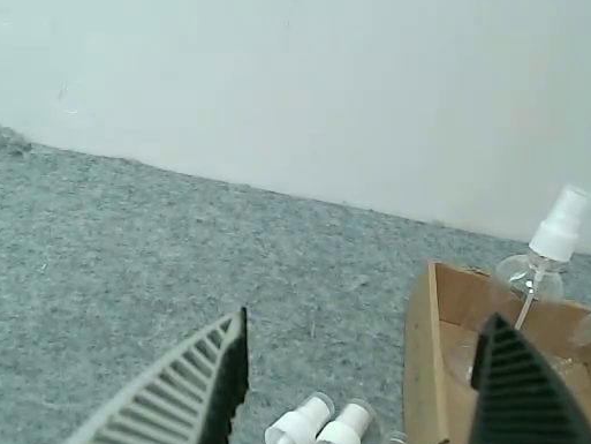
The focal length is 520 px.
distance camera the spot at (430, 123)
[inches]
about 22.7 inches
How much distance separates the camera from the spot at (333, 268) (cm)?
about 51.8 centimeters
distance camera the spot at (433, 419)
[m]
about 0.319 meters
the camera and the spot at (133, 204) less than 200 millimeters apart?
no
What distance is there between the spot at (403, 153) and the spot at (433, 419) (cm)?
about 34.8 centimeters
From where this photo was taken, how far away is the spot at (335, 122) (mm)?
about 584 millimeters
